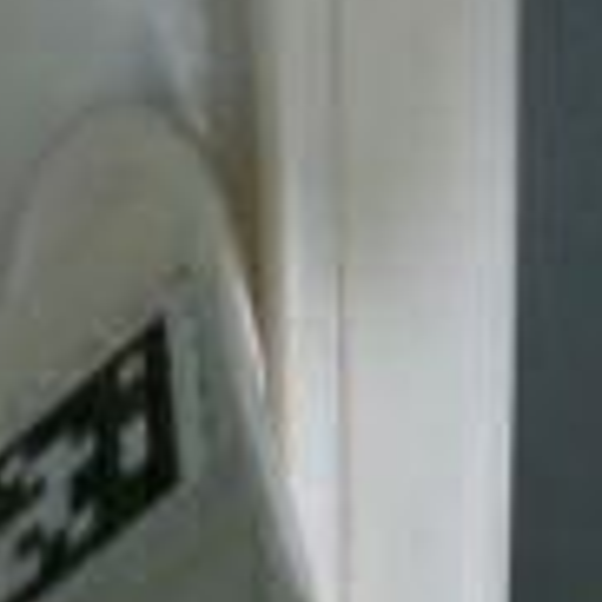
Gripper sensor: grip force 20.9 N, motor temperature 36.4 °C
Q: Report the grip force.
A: 20.9 N
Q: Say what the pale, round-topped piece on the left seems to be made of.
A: It seems to be made of smooth, pale plastic.
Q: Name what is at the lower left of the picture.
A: a black-and-white fiducial marker
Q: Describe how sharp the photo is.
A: blurry and low-resolution
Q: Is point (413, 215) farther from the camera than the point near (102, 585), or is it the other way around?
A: Point (413, 215) is deeper.
